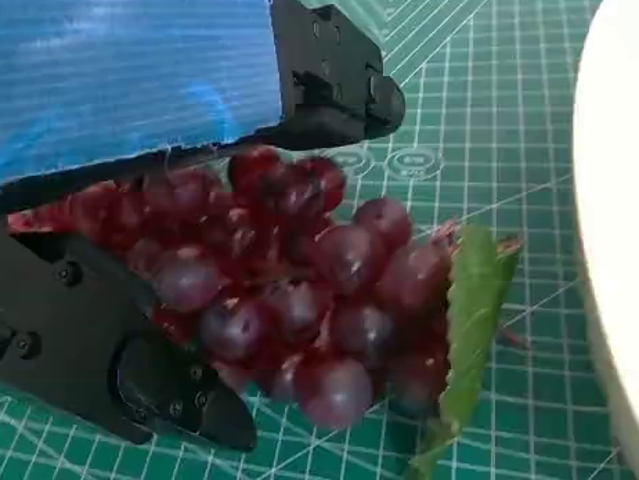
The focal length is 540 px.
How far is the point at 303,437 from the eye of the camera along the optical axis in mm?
154

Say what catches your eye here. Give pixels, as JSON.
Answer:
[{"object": "grapes", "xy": [299, 285]}]

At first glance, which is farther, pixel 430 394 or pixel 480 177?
pixel 480 177

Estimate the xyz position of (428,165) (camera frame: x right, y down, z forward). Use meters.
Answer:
(0.042, -0.029, 0.213)

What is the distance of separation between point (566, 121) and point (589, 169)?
0.10 metres

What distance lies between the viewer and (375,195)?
207mm

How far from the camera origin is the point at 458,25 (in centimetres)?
26.6

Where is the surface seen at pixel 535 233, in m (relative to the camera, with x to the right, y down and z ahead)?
(0.072, -0.002, 0.186)

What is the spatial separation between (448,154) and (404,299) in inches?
3.99

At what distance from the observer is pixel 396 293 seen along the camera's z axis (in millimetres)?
131

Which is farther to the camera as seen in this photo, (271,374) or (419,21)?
(419,21)

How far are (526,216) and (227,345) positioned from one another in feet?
0.38

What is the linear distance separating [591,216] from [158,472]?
0.13 m

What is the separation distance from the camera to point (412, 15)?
278 mm

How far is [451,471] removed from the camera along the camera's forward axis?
0.471 ft

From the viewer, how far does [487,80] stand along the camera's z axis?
9.36 inches

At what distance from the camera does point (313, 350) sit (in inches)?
5.21

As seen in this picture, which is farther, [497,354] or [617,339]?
[497,354]
